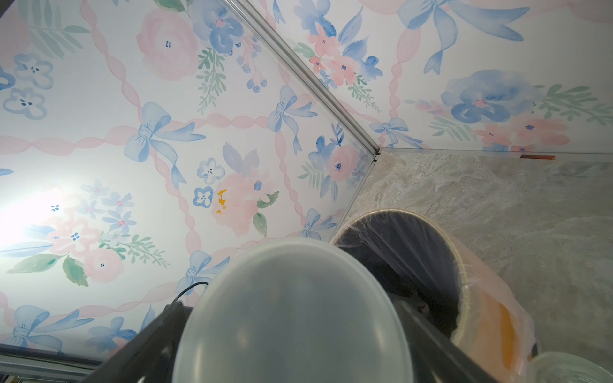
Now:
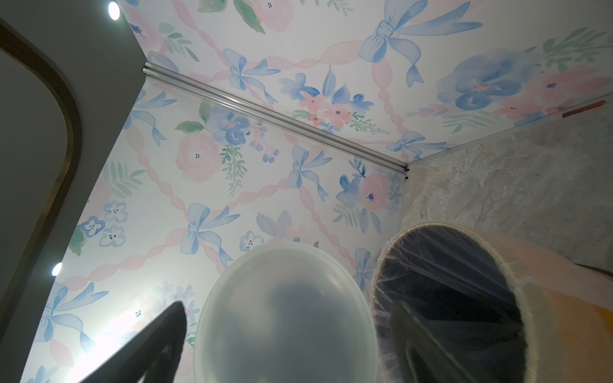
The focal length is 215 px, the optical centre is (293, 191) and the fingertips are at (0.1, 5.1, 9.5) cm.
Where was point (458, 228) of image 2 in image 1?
[431, 223]
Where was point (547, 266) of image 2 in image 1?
[486, 274]
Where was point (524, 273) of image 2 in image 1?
[474, 275]
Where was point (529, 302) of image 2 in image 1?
[470, 298]
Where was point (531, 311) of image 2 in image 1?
[469, 305]
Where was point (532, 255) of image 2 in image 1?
[478, 262]
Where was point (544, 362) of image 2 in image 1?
[463, 341]
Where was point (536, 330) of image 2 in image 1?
[468, 319]
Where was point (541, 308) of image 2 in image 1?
[476, 304]
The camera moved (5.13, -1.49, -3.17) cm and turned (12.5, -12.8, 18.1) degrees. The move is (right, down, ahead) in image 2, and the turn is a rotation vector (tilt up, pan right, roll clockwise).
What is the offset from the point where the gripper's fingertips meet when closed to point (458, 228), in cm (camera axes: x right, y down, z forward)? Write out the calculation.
Same point in image 1: (431, 223)
Lens distortion: small
Corrected for the turn = (431, 223) rotated by (-12.5, 12.8, -18.1) degrees = (532, 219)
Disparity in x = 532 − 458 = 74 px
Pixels from centre = 532 − 293 = 239 px
Depth = (focal length × move right − pixels from centre × move ahead) ÷ disparity = (215 × 5.13 − 239 × (-3.17)) ÷ 74 = (1102.95 − (-757.63)) ÷ 74 = 1860.58 ÷ 74 = 25.1 cm
Right of the camera ≈ 19.5 cm
Down from the camera ≈ 4.0 cm
From the fingertips = (right, down, depth) − fingertips = (19.5, 4.0, 25.1) − (0.1, 5.1, 9.5) = (19.4, -1.1, 15.6) cm
Between the fingers? no
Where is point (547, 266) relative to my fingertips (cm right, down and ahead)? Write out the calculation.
Same point in image 1: (486, 274)
Lens distortion: small
Corrected for the turn = (486, 274) rotated by (-12.5, 12.8, -18.1) degrees = (662, 265)
Disparity in x = 662 − 547 = 115 px
Pixels from centre = 662 − 293 = 369 px
Depth = (focal length × move right − pixels from centre × move ahead) ÷ disparity = (215 × 5.13 − 369 × (-3.17)) ÷ 115 = (1102.95 − (-1169.73)) ÷ 115 = 2272.68 ÷ 115 = 19.8 cm
Right of the camera ≈ 23.5 cm
Down from the camera ≈ 6.4 cm
From the fingertips = (right, down, depth) − fingertips = (23.5, 6.4, 19.8) − (0.1, 5.1, 9.5) = (23.4, 1.3, 10.3) cm
Between the fingers? no
